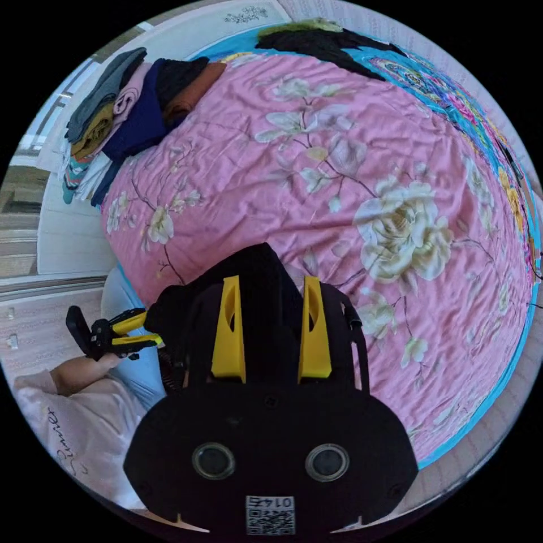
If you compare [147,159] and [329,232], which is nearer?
[329,232]

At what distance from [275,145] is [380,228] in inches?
8.20

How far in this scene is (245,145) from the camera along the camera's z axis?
0.222 meters

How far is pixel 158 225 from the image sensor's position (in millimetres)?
272

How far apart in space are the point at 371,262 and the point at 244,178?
0.229 metres

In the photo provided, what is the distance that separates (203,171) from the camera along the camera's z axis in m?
0.242

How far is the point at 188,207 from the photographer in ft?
0.821

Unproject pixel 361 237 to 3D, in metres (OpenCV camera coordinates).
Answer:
(0.125, -0.052, 0.191)

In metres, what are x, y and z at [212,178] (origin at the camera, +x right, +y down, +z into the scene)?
(-0.098, -0.172, 0.239)

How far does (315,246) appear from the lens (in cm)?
20.8

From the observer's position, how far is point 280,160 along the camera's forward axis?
0.211 meters

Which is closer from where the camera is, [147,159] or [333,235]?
[333,235]

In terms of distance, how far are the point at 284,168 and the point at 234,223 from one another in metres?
0.115

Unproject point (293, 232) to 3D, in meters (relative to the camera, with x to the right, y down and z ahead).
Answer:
(0.035, -0.061, 0.216)

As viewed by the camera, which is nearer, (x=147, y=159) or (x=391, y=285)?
(x=391, y=285)

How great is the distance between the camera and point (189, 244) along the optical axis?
252mm

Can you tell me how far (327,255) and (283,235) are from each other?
68 mm

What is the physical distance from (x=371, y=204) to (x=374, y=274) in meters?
0.098

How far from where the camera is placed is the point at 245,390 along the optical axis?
0.047m

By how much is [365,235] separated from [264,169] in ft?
0.587

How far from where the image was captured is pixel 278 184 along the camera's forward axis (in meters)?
0.215
